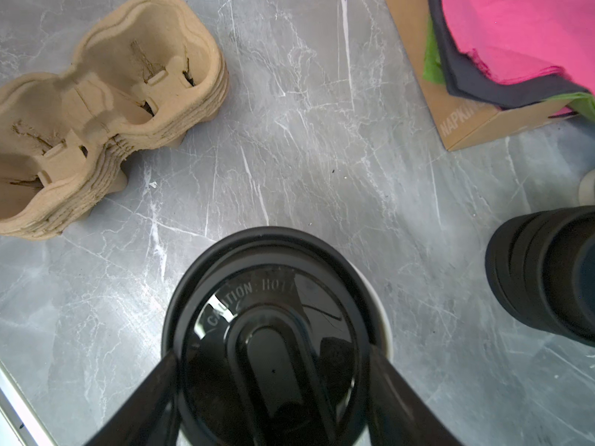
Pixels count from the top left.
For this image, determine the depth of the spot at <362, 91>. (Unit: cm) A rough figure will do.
About 25 cm
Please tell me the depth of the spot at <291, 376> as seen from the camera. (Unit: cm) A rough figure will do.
About 9 cm
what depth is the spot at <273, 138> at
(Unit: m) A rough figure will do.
About 0.24 m
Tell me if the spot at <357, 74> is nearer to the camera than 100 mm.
No
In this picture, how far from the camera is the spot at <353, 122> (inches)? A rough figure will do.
About 10 in
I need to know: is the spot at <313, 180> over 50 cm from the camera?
No
